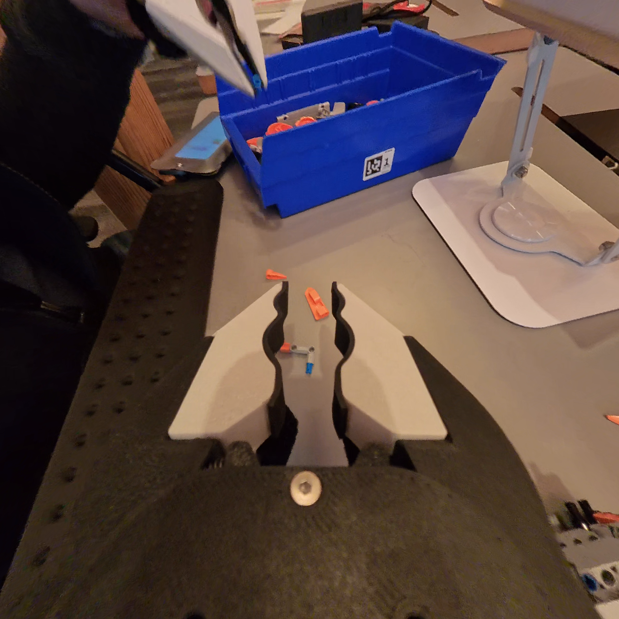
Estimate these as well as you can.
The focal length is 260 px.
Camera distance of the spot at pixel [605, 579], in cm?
I'd estimate 10.0 cm.
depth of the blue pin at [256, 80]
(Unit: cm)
16.4 cm, roughly.
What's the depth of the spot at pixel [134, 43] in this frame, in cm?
The depth is 23.4 cm.
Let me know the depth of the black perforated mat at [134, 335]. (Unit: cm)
23.7 cm.
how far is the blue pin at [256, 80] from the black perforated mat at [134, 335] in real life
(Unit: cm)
It's about 22.3 cm.
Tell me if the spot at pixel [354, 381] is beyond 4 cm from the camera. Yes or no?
yes
